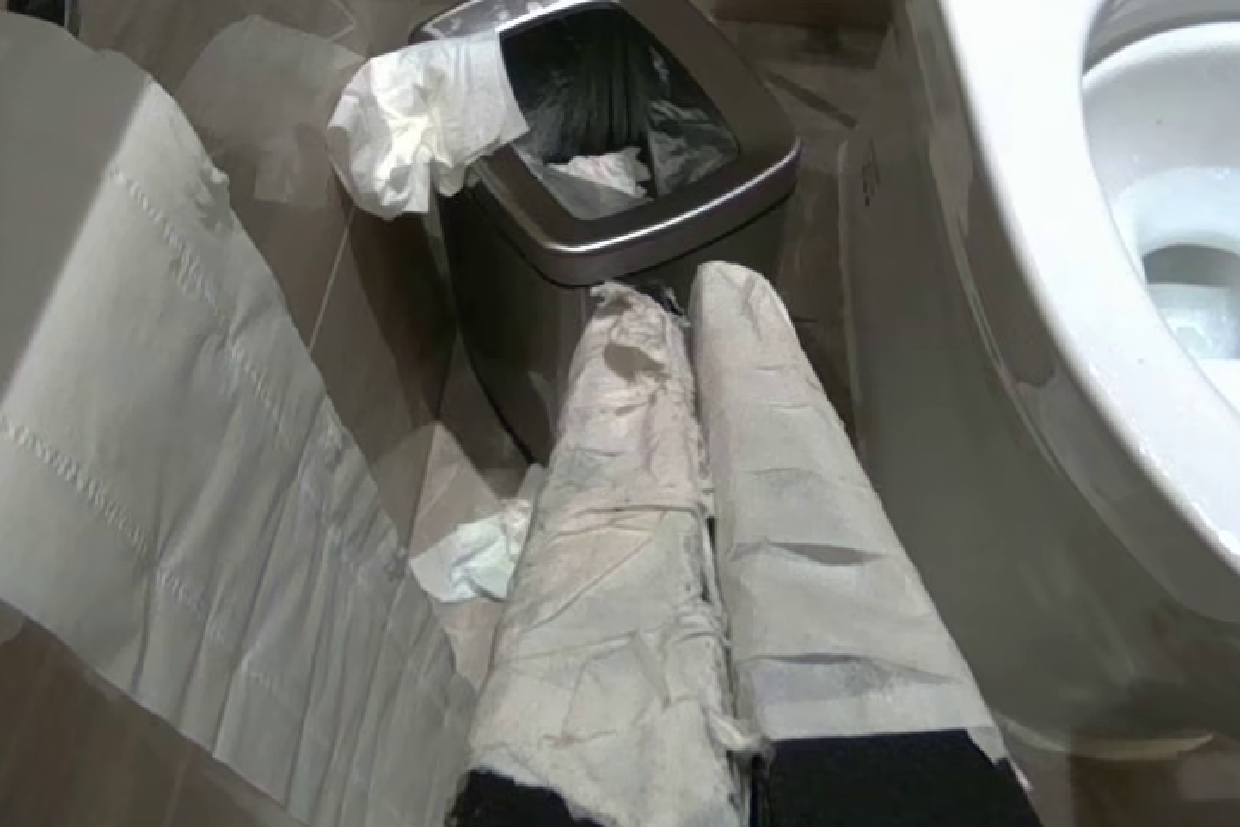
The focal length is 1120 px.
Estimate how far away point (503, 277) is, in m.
0.653
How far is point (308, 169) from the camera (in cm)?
56.8
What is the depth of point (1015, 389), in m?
0.461
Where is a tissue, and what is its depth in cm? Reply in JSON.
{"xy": [425, 117], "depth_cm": 63.0}
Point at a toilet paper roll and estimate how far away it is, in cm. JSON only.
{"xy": [4, 396], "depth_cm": 17.8}
